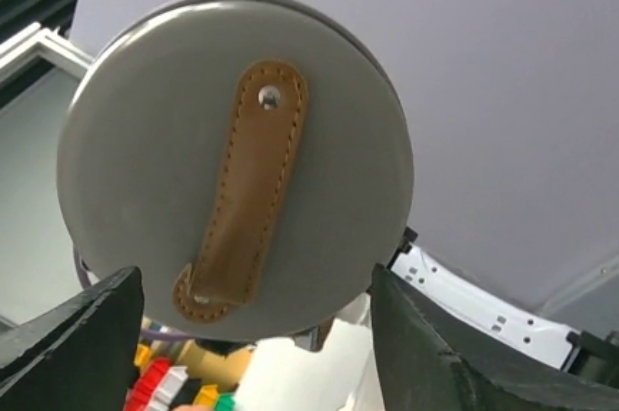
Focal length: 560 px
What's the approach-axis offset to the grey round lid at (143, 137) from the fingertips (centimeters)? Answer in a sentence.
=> The remaining forward travel before the fingers are even with the grey round lid at (143, 137) is 3.6 cm.
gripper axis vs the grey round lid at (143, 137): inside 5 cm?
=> yes
